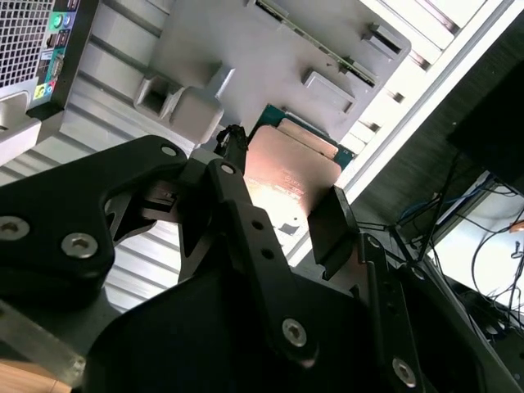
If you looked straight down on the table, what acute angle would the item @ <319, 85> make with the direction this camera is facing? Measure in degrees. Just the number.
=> 58
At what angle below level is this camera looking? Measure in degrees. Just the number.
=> 60
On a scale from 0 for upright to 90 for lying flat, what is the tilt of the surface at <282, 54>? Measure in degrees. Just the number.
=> 89
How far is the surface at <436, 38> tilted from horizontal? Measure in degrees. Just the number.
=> 0
